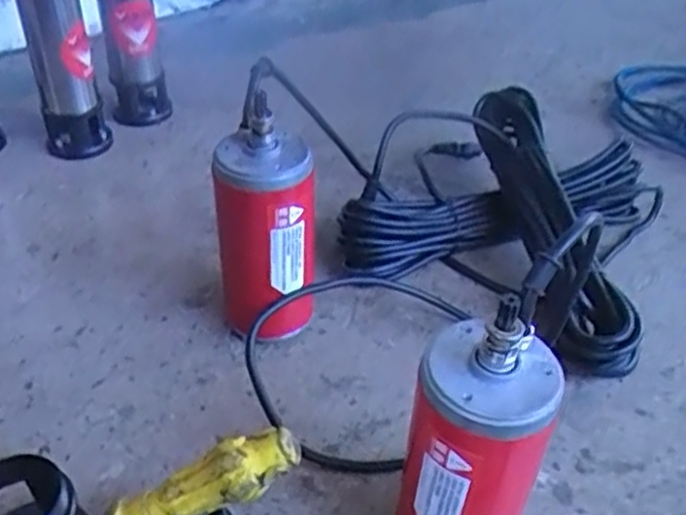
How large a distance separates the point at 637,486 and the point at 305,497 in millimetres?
245

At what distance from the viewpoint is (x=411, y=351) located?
2.073 ft

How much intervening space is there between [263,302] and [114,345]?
5.69 inches

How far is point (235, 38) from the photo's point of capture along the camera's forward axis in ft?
3.93

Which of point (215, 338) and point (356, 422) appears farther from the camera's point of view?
point (215, 338)

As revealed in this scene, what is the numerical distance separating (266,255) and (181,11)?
31.03 inches

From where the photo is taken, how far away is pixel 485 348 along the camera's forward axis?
37.0 centimetres

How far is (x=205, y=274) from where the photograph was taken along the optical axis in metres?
0.70

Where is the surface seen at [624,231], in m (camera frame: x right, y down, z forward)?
(0.314, -0.029, 0.806)

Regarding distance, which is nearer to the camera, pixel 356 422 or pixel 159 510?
pixel 159 510

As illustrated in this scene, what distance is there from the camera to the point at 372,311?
66.6cm

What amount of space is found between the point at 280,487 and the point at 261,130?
0.26 m

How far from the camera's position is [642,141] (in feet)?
2.96

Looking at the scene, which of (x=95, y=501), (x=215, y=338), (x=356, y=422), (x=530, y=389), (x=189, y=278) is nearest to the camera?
(x=530, y=389)

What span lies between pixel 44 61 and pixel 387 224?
0.42m

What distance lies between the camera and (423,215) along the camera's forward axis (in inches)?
28.35

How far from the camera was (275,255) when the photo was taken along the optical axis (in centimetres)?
56.7

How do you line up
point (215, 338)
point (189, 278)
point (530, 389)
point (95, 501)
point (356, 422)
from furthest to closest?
1. point (189, 278)
2. point (215, 338)
3. point (356, 422)
4. point (95, 501)
5. point (530, 389)

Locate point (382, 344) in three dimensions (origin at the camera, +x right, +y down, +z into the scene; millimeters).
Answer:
(35, 77, 638)

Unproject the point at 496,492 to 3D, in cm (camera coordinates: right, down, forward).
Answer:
(10.3, 15.9, 48.8)

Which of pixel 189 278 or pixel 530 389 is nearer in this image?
pixel 530 389

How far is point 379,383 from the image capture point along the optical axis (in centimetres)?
59.9

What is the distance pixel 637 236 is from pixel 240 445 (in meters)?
0.56
